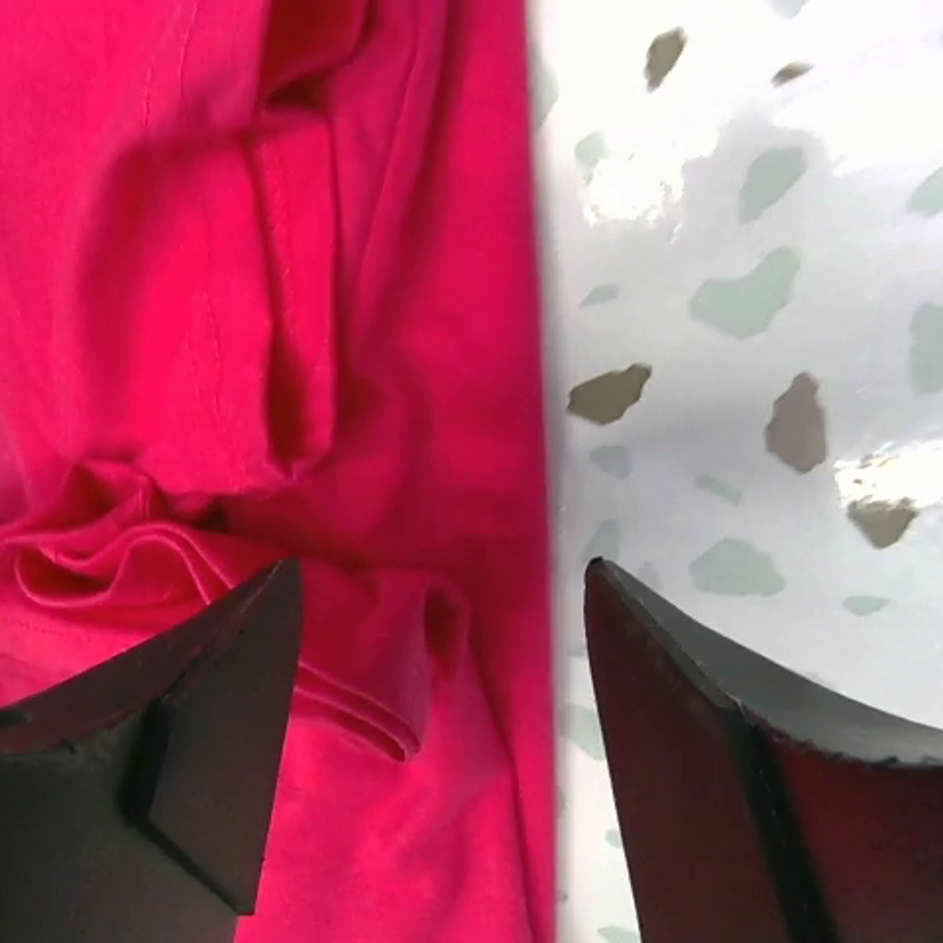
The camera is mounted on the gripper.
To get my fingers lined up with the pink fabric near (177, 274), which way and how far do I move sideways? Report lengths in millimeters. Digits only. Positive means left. 60
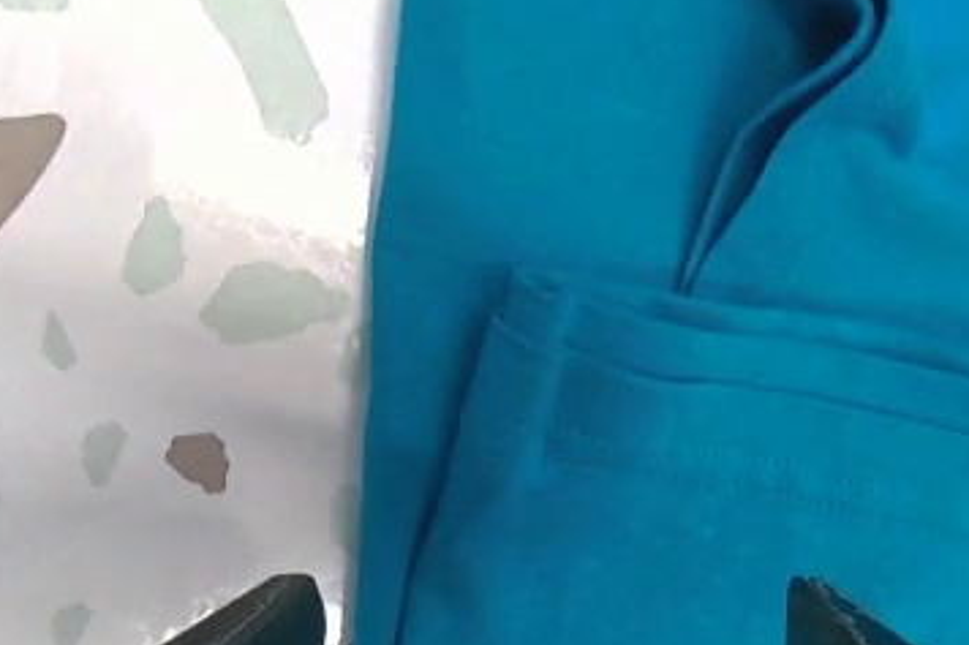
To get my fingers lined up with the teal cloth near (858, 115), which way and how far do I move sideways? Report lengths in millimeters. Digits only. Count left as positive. -56
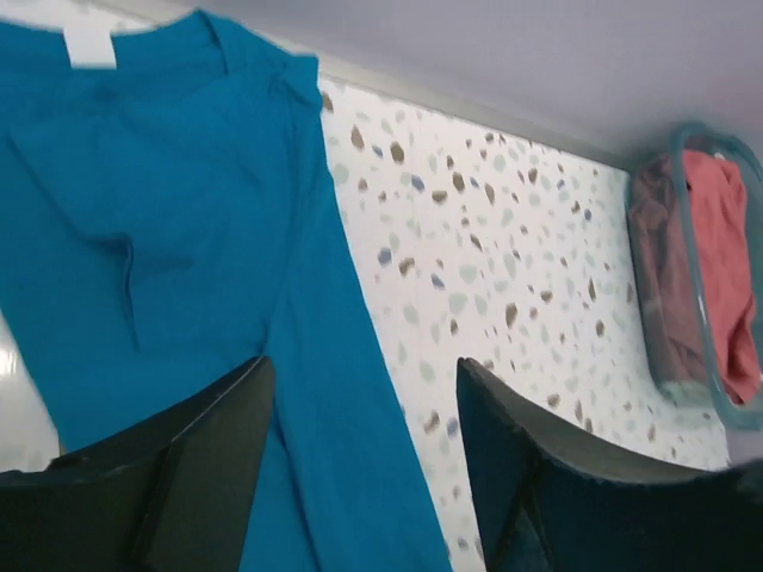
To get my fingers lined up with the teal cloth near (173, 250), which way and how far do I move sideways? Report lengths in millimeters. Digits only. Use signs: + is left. 125
